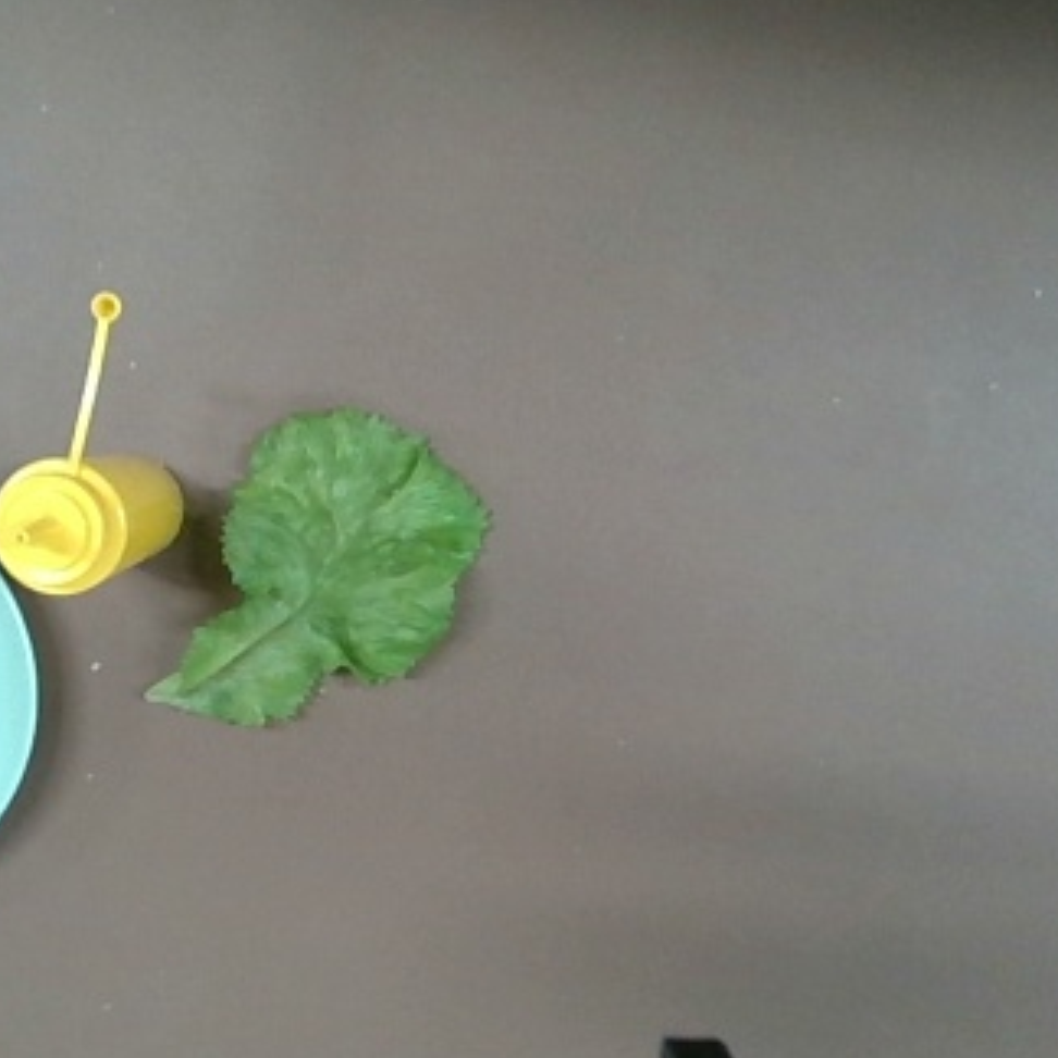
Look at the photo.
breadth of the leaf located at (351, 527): 10.7 centimetres
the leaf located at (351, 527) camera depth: 56.5 centimetres
